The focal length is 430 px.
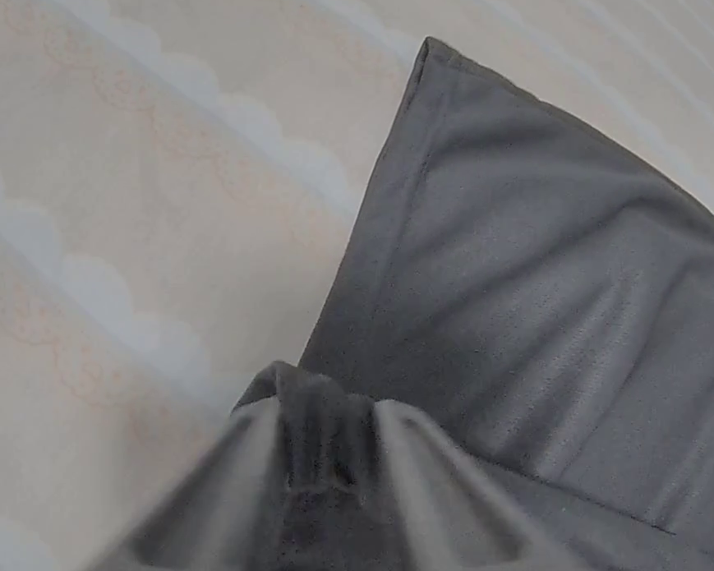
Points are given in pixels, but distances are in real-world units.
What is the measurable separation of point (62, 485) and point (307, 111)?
0.15 metres

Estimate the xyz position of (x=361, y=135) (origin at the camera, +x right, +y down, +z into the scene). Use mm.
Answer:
(2, -56, 154)

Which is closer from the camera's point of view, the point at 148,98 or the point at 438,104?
the point at 148,98

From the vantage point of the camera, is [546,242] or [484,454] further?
[546,242]

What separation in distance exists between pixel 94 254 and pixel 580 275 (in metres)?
0.18

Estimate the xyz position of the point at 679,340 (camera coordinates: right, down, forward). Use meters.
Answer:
(0.154, 0.033, 0.182)

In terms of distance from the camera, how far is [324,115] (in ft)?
0.49

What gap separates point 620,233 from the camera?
17.9 centimetres

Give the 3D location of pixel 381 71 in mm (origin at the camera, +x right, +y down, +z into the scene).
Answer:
(11, -88, 163)

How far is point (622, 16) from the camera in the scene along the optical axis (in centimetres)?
24.6

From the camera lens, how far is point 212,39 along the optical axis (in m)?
0.14

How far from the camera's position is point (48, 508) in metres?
0.10

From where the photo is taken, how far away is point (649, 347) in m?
0.17

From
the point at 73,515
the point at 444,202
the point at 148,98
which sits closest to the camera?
the point at 73,515

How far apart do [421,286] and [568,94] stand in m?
0.14

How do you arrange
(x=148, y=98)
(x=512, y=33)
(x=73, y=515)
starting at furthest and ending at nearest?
1. (x=512, y=33)
2. (x=148, y=98)
3. (x=73, y=515)

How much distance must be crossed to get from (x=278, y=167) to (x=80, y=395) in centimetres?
9.6

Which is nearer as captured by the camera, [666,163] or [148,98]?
[148,98]

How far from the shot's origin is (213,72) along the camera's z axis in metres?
0.14

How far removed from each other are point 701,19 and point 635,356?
0.39 m

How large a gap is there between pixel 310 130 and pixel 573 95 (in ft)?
0.49

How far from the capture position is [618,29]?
237 millimetres

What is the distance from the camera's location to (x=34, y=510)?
99 millimetres
